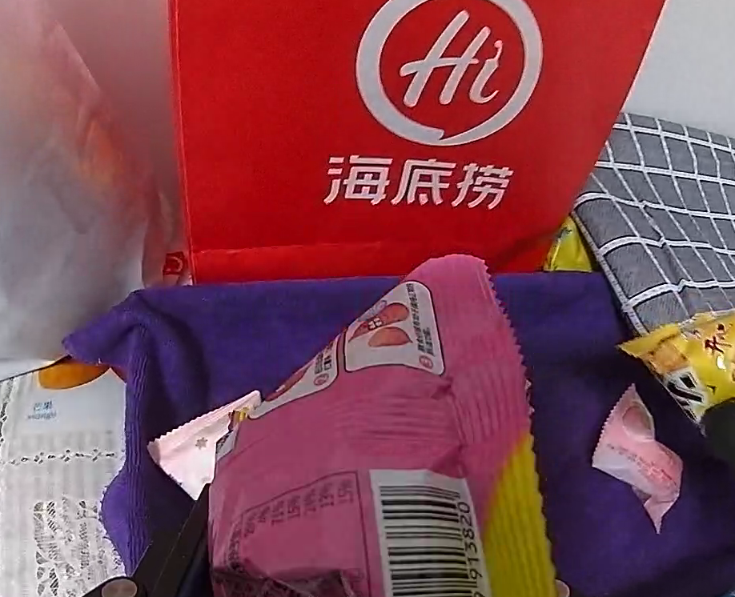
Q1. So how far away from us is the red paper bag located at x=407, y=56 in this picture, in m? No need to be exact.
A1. I'd say 0.19 meters.

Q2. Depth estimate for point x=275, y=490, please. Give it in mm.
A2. Point x=275, y=490 sits about 74 millimeters away.

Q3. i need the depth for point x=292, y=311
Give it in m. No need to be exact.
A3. It's roughly 0.25 meters from the lens.

